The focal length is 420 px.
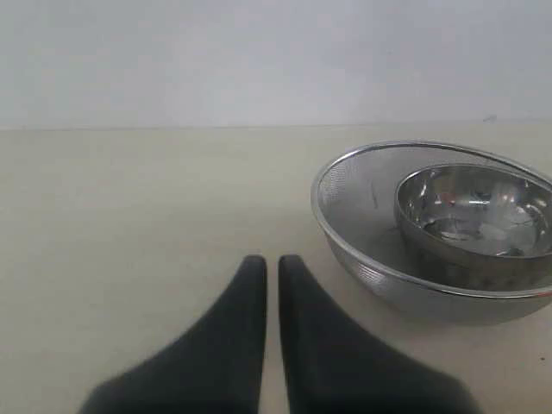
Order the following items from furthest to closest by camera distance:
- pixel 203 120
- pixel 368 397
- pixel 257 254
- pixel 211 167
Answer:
pixel 203 120
pixel 211 167
pixel 257 254
pixel 368 397

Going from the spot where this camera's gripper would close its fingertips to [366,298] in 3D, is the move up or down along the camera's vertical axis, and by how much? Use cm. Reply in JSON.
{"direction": "down", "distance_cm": 5.4}

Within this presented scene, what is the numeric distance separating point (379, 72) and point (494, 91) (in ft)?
0.555

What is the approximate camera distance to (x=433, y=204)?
0.380 metres

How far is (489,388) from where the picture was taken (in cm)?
26.2

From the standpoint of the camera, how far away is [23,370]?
0.278 metres

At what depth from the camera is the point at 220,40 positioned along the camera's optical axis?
548 mm

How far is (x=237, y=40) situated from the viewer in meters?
0.549

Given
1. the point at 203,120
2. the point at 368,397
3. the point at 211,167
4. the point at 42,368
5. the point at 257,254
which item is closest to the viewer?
the point at 368,397

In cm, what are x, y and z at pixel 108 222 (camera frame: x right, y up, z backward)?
(-16.3, -3.5, -41.9)

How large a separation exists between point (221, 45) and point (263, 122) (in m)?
0.123

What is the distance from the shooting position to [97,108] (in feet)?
1.963

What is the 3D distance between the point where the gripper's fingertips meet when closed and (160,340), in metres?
0.209

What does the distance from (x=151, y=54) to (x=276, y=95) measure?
173 mm

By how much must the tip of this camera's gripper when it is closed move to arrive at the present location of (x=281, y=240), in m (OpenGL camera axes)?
(0.005, -0.017, -0.272)

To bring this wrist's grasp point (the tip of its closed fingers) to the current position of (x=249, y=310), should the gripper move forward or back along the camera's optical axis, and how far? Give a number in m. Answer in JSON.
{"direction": "back", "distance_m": 0.036}

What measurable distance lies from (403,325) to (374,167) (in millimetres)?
156

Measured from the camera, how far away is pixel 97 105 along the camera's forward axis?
1.957 ft

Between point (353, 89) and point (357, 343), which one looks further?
point (353, 89)

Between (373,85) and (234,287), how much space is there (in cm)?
54.1

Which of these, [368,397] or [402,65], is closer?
[368,397]

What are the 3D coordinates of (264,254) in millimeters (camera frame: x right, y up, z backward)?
(-9, -59, -373)

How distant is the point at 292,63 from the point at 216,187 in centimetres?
21.0

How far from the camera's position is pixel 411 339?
29.5 centimetres

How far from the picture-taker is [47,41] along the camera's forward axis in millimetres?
545

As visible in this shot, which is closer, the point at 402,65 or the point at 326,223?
the point at 326,223

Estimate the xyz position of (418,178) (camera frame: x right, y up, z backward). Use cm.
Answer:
(12.6, 0.7, -37.2)
